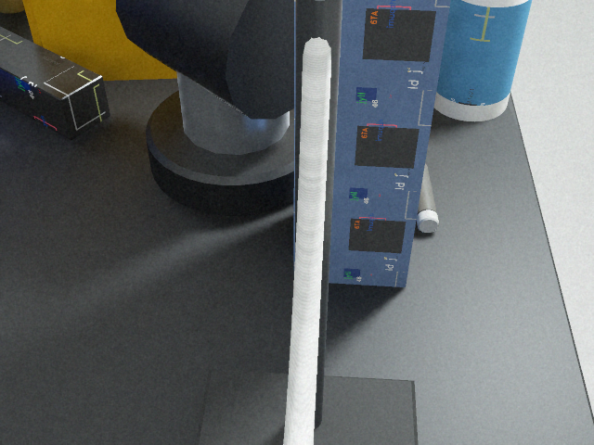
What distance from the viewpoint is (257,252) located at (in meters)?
0.484

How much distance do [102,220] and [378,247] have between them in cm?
19.1

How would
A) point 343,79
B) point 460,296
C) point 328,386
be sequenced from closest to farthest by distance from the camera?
1. point 343,79
2. point 328,386
3. point 460,296

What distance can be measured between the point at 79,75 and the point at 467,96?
0.966ft

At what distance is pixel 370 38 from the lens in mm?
346

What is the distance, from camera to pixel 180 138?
1.685 feet

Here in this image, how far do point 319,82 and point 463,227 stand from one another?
0.297m

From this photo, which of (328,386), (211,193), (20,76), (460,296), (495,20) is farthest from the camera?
(20,76)

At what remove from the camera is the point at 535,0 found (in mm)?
2350

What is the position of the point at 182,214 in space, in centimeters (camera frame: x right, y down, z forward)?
(-7.8, -0.5, 51.0)

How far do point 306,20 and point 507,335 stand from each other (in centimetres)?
27.8

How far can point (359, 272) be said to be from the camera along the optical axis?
0.456 meters

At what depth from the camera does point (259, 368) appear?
1.376 ft

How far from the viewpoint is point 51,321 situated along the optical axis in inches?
17.44

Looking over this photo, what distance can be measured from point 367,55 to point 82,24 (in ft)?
1.058

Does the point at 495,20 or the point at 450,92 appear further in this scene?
the point at 450,92

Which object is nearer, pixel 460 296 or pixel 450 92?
pixel 460 296

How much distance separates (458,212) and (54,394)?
28.2cm

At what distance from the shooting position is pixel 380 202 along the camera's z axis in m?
0.415

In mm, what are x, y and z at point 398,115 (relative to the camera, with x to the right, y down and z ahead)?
(51, -53, 374)

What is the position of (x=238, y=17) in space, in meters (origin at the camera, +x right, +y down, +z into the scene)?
(-0.032, -0.111, 0.404)

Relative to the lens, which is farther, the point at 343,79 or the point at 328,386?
the point at 328,386

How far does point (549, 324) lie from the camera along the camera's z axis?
44.3 centimetres
